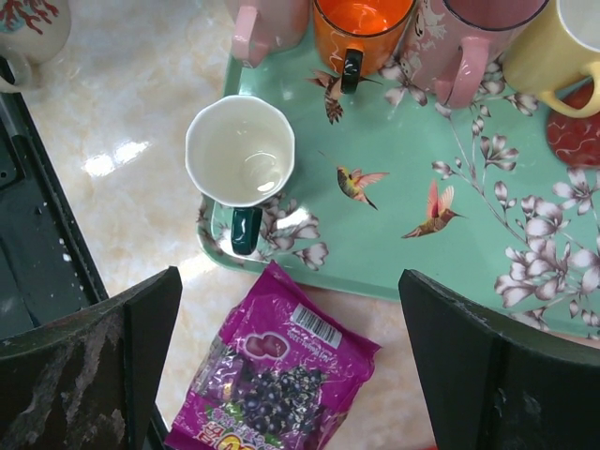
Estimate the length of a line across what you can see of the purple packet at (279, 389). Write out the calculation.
Actual size ≈ 12.8 cm
Endpoints: (211, 347), (338, 426)
Size in the image = √((338 - 211)² + (426 - 347)²) = 150 px
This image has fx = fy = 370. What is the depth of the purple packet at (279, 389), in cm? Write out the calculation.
Depth = focal length · actual size / size in the image = 370 · 12.8 / 150 = 31.6 cm
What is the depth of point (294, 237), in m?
0.380
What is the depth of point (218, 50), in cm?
39.4
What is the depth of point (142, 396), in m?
0.111
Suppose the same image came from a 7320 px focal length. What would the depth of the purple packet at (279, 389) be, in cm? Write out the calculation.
Depth = focal length · actual size / size in the image = 7320 · 12.8 / 150 = 624.6 cm
